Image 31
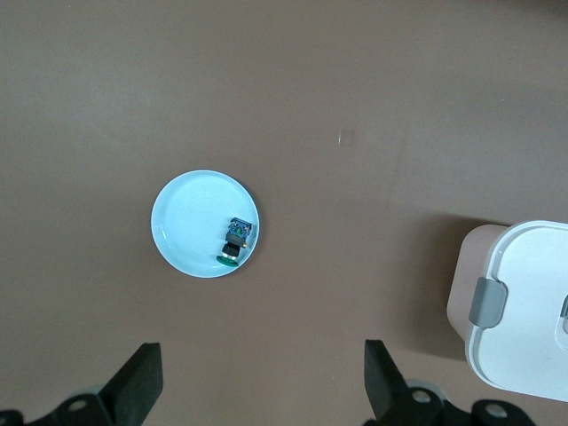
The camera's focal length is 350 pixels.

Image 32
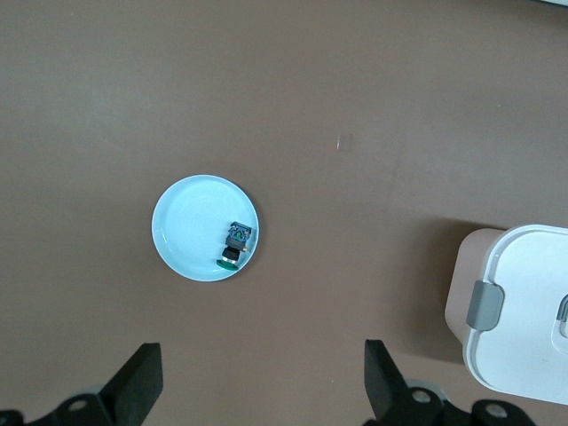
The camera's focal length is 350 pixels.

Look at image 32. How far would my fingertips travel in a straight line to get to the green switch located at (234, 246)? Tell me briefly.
Estimated at 42 cm.
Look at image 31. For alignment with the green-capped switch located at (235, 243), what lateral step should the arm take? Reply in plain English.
Roughly 8 cm to the left for the green-capped switch located at (235, 243).
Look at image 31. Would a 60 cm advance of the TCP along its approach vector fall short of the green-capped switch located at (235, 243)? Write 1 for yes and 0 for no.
0
